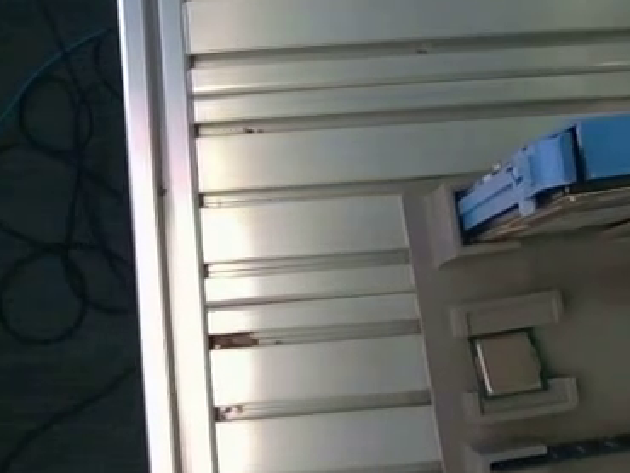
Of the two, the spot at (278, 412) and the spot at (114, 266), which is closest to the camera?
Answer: The spot at (278, 412).
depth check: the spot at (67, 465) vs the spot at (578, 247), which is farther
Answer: The spot at (67, 465).
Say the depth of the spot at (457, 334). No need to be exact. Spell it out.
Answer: Thirty-six centimetres.
